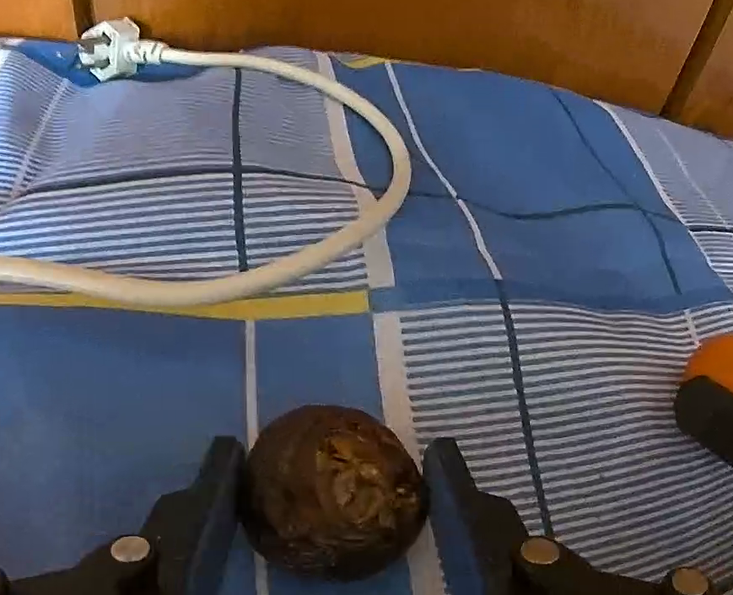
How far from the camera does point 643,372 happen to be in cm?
16.1

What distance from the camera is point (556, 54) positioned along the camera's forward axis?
0.926ft

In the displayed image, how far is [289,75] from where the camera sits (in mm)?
209

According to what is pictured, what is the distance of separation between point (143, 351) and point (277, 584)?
71 mm

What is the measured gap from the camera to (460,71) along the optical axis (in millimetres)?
256

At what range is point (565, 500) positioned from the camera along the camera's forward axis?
13.1 cm

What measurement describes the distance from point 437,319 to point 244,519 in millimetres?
79

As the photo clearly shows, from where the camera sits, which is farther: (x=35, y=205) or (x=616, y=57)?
(x=616, y=57)

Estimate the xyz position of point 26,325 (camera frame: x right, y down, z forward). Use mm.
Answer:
(-95, 7, 123)

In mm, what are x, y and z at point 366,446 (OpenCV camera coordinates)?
(0, 33, 111)

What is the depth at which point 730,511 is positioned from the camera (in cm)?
13.4

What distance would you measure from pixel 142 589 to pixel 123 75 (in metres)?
0.237

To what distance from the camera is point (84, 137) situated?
0.565ft

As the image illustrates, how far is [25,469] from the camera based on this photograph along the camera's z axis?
105 mm

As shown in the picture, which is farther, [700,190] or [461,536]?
[700,190]

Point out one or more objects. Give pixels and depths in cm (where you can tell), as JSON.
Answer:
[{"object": "white power cable", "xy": [136, 291]}, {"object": "blue checked bedsheet", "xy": [548, 200], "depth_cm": 20.3}]

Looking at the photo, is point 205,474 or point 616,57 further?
point 616,57

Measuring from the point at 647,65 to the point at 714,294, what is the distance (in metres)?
0.194
